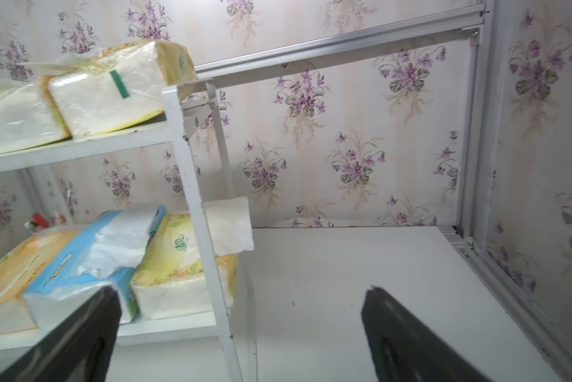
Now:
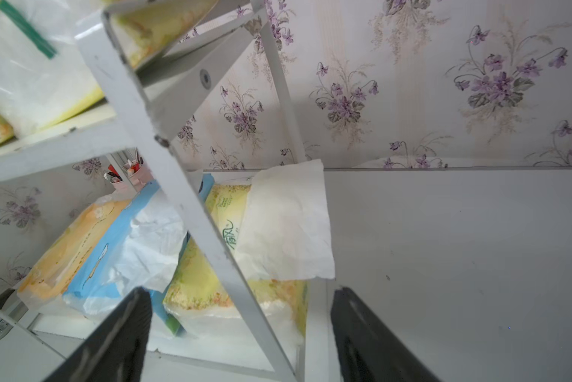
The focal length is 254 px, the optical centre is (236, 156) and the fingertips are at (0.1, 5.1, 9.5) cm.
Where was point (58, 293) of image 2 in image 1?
[8, 299]
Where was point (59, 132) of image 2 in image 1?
[125, 132]
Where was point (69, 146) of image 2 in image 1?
[128, 139]
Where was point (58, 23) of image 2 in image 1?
[138, 85]
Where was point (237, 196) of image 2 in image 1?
[185, 220]
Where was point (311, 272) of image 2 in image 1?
[240, 249]
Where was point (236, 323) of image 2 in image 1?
[191, 288]
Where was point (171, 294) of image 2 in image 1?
[136, 277]
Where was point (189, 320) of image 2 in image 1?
[148, 296]
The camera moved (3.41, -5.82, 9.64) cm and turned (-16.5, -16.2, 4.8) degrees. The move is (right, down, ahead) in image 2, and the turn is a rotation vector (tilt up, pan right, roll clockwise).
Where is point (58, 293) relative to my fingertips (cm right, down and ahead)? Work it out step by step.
Match in image 1: (8, 299)
Lens distortion: small
With the camera's turn undone = (8, 299) rotated by (16.5, 16.2, -4.8) degrees = (135, 210)
Disparity in y = 210 - 293 = -83 px
Pixels from centre = 210 - 156 = 54 px
Depth = (focal length * move down - pixels from centre * move ahead) / disparity = (254 * (-5.82) - 54 * 9.64) / (-83) = (-1478.28 - 520.56) / (-83) = -1998.84 / (-83) = 24.1 cm
Right of the camera: about -17.0 cm
Down from the camera: about 12.2 cm
Offset = (right, down, depth) - fingertips = (-17.0, 12.2, 24.1) - (0.1, 5.1, 9.5) = (-17.1, 7.1, 14.6) cm
Between the fingers? no
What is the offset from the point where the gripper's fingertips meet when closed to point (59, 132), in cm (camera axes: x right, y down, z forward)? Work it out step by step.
Match in image 1: (125, 132)
Lens distortion: small
With the camera's turn undone = (125, 132) rotated by (16.5, 16.2, -4.8) degrees = (194, 65)
Disparity in x = 194 - 59 = 135 px
Pixels from centre = 194 - 236 = -42 px
Depth = (focal length * move right - pixels from centre * move ahead) / disparity = (254 * 3.41 - (-42) * 9.64) / 135 = (866.14 - (-404.88)) / 135 = 1271.02 / 135 = 9.4 cm
Right of the camera = (x - centre x) * depth / focal length = (59 - 236) * 9.4 / 254 = -6.6 cm
Down from the camera = (y - centre y) * depth / focal length = (132 - 156) * 9.4 / 254 = -0.9 cm
Offset = (right, down, depth) - fingertips = (-6.6, -0.9, 9.4) - (0.1, 5.1, 9.5) = (-6.7, -6.0, -0.1) cm
Between the fingers? no
